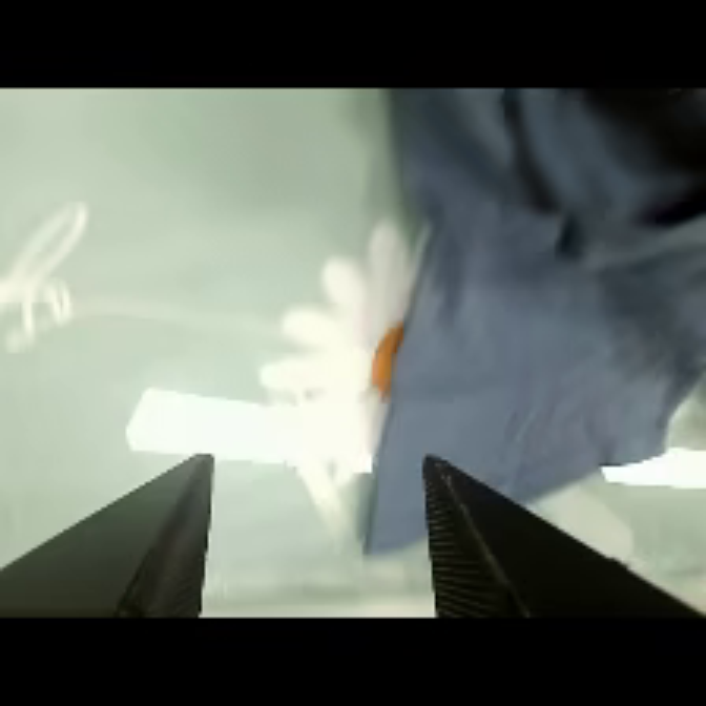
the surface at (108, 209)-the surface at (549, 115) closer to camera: The surface at (108, 209).
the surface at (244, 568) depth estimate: 0.296 meters.
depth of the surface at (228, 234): 0.223 meters.
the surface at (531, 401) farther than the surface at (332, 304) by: 0.074 meters.
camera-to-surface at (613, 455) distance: 0.378 meters.
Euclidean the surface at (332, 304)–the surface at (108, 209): 0.081 meters.
